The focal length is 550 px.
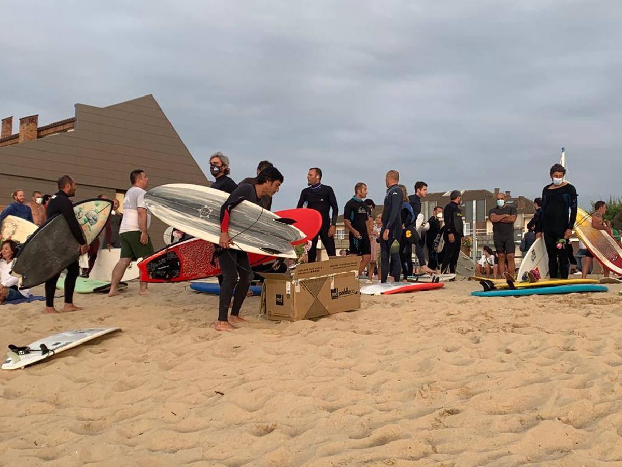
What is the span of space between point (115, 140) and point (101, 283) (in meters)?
10.4

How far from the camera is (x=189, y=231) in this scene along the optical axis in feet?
18.5

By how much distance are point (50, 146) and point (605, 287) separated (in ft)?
48.5

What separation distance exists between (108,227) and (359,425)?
24.0 feet

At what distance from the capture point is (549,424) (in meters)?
2.82

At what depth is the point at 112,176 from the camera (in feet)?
57.1

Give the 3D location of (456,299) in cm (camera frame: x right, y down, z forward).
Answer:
(172, 78, 655)

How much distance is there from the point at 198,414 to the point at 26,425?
1111mm

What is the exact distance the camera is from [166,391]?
12.6ft

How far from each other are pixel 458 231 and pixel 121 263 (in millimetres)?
5666

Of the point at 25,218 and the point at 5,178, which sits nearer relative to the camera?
the point at 25,218

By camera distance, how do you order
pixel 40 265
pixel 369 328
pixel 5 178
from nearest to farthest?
pixel 369 328
pixel 40 265
pixel 5 178

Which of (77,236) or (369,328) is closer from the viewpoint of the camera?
(369,328)

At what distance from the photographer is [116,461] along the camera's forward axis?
9.34 ft

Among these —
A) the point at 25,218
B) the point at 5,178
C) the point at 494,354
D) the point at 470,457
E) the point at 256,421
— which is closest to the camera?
the point at 470,457

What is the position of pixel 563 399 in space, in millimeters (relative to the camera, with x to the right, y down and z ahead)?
(1432, 940, 3139)

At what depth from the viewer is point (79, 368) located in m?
4.45

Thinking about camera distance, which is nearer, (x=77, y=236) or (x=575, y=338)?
(x=575, y=338)

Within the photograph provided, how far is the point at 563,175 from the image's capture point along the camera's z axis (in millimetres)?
7500

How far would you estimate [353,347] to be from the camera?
445 cm

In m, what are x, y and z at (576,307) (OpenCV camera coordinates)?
(2.68, 0.75, 5.59)

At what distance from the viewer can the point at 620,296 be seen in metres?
6.17

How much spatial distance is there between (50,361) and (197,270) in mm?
2118
